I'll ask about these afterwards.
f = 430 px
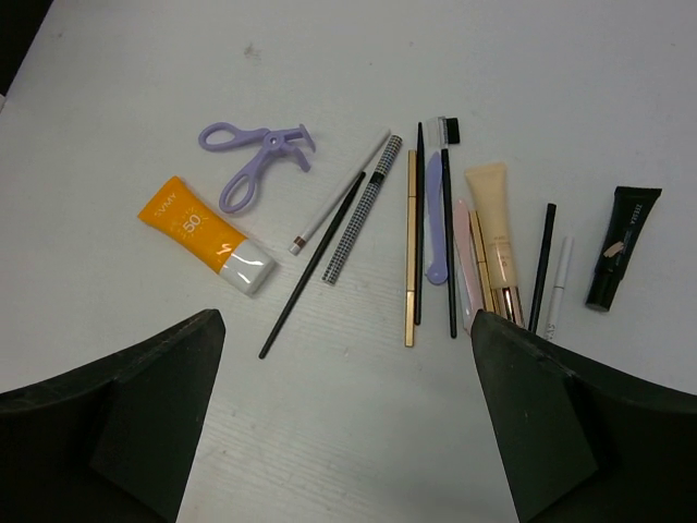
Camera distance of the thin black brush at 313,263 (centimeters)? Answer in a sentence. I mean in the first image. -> The thin black brush at 313,263 appears at a camera distance of 32.7 cm.
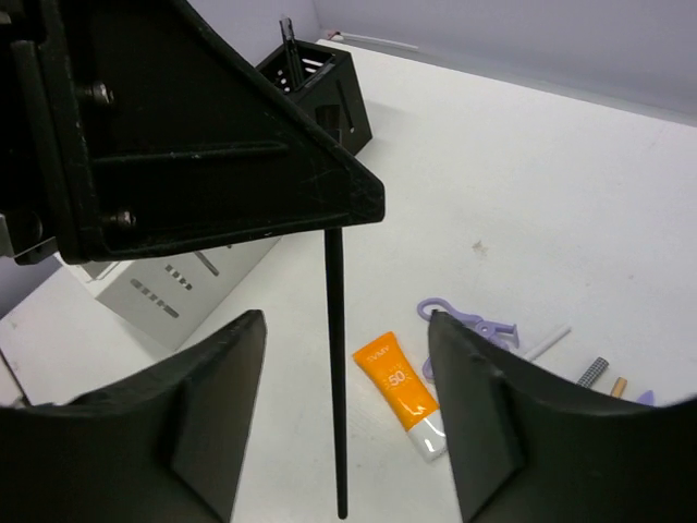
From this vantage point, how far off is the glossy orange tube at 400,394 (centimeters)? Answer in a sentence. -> From the lens, the glossy orange tube at 400,394 is about 37.0 cm away.
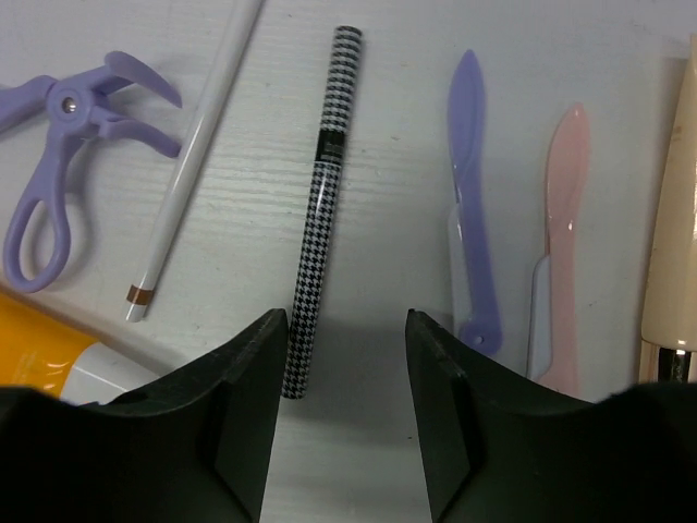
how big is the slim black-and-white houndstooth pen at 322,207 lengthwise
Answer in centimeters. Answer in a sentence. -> The maximum extent of the slim black-and-white houndstooth pen at 322,207 is roughly 13.2 cm.
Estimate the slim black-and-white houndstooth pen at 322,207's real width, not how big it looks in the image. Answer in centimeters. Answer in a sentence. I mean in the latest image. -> A grasp on the slim black-and-white houndstooth pen at 322,207 requires a jaw opening of about 1.1 cm.
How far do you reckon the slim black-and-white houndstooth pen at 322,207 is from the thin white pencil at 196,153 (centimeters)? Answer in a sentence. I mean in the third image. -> A straight line from the slim black-and-white houndstooth pen at 322,207 to the thin white pencil at 196,153 would be 5.0 cm long.
